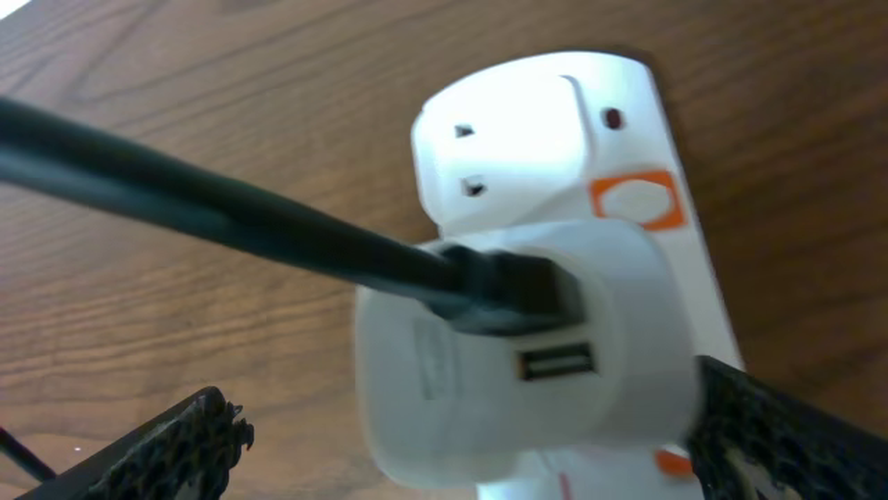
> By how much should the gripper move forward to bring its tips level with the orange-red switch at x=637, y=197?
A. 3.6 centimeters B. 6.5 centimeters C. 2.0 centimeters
A
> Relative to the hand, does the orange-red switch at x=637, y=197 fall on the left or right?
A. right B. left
A
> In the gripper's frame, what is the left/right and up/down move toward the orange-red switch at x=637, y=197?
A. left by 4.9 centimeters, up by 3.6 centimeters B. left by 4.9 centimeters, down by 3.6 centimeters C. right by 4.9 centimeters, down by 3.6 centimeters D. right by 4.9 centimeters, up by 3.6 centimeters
D
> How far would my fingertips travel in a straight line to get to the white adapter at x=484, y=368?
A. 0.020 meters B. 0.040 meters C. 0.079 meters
A
